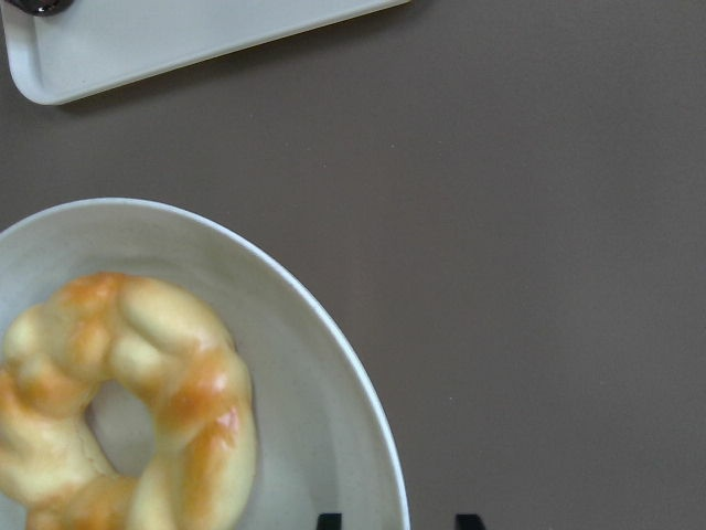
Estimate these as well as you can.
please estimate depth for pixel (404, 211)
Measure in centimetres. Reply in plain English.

Roughly 29.1 cm from the viewpoint.

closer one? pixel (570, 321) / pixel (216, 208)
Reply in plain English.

I'd say pixel (570, 321).

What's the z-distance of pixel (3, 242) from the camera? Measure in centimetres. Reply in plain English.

17.2 cm or so.

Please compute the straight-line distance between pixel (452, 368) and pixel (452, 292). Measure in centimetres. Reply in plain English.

It's about 4.3 cm.

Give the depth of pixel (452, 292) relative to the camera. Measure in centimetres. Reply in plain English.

Roughly 28.5 cm.

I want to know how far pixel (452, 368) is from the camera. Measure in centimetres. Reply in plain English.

Close to 28.6 cm.

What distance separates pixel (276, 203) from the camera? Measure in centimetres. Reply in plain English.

31.3 cm.

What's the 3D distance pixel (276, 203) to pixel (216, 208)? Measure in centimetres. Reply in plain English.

Looks like 4.1 cm.

